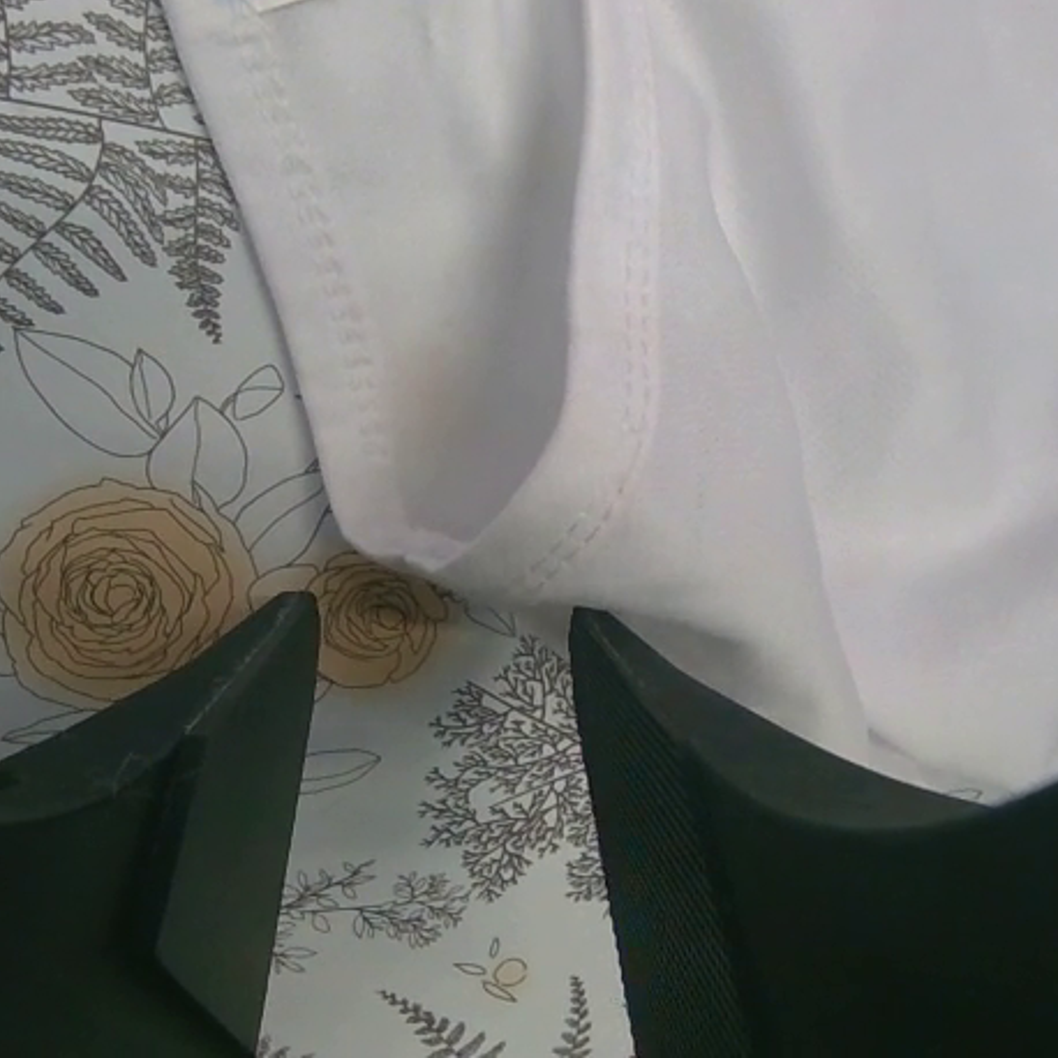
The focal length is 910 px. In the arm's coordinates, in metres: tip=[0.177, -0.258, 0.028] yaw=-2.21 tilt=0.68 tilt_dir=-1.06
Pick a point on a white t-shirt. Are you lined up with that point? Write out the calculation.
White t-shirt: at (735, 296)
Where the gripper would land, going straight down: (414, 595)
Offset right in the picture ≈ 0.048 m
Offset up in the picture ≈ 0.052 m
Picture right, in the arm's axes = (cos(yaw), sin(yaw)) = (cos(-2.21), sin(-2.21)) = (-0.597, -0.803)
Picture up, in the arm's axes = (-sin(yaw), cos(yaw)) = (0.803, -0.597)
Move = offset right * picture right + offset up * picture up = 0.048 * (-0.597, -0.803) + 0.052 * (0.803, -0.597) = (0.013, -0.070) m
Target = tip + move = (0.177, -0.258) + (0.013, -0.070) = (0.190, -0.328) m
Length of the move = sqrt(0.013^2 + (-0.070)^2) = 0.071 m
Lined up (within 0.02 m)? 0.071 >= 0.02, so no
